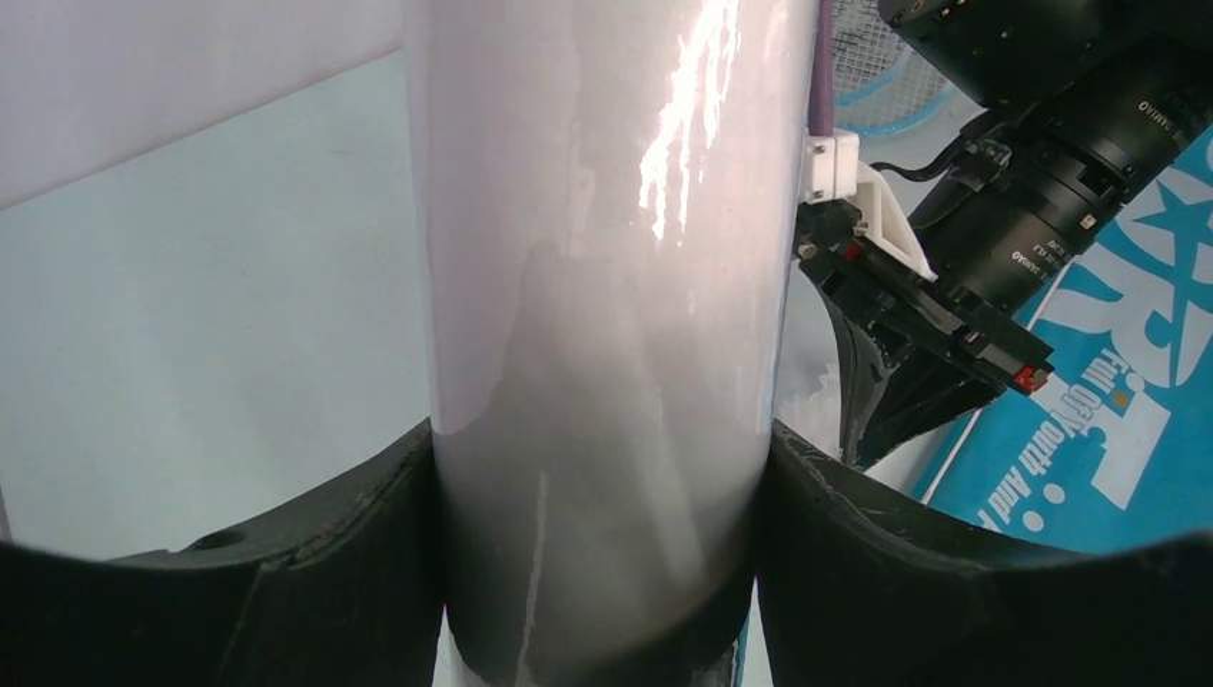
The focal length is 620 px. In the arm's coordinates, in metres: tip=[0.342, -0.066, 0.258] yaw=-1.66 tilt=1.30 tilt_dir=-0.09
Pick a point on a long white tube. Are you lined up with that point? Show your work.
Long white tube: at (608, 110)
Going straight down, the gripper lands at: (603, 418)
Gap right in the image ≈ 0.002 m
Gap up in the image ≈ 0.011 m
Image right, in the arm's axes = (cos(yaw), sin(yaw)) = (cos(-1.66), sin(-1.66)) = (-0.089, -0.996)
Image up, in the arm's axes = (-sin(yaw), cos(yaw)) = (0.996, -0.089)
Move = gap right × image right + gap up × image up = 0.002 × (-0.089, -0.996) + 0.011 × (0.996, -0.089) = (0.011, -0.003) m
Goal = tip + move = (0.342, -0.066) + (0.011, -0.003) = (0.353, -0.069) m
Distance to move = √(0.011² + (-0.003)²) = 0.011 m
Lined up (within 0.02 m)? 0.011 < 0.02, so yes
